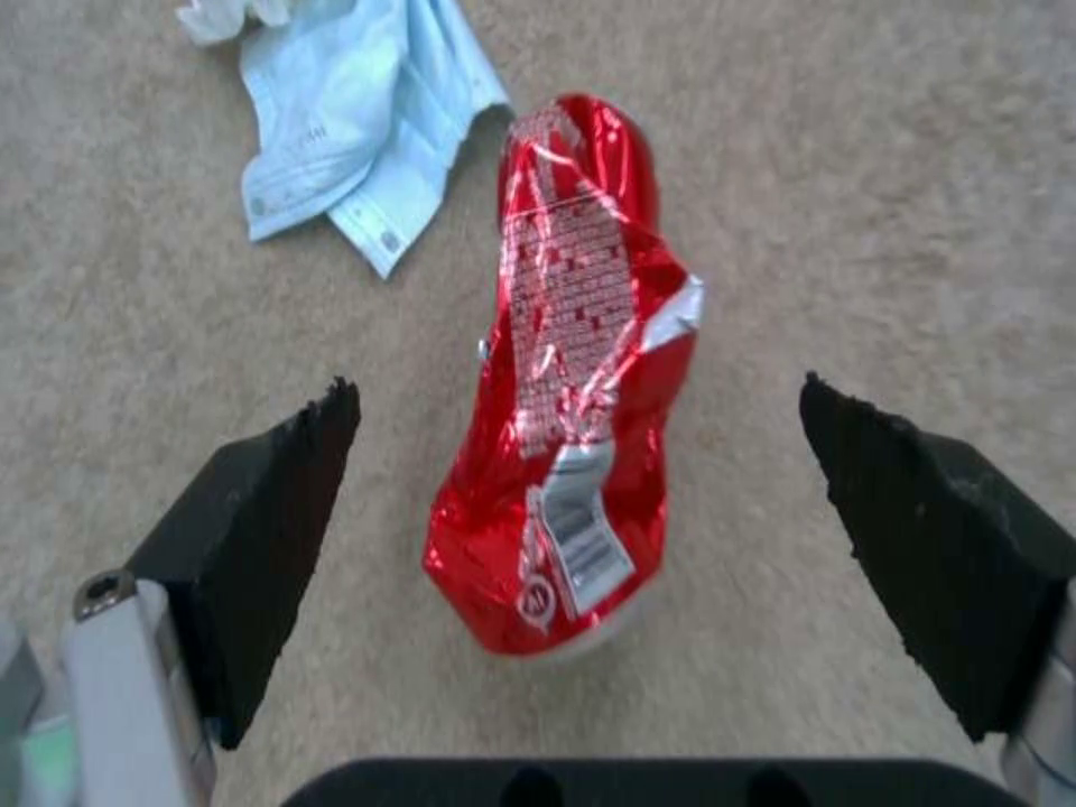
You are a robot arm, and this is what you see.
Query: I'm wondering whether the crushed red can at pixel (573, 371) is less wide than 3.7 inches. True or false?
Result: true
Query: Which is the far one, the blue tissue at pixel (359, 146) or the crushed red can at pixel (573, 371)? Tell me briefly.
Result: The more distant is the blue tissue.
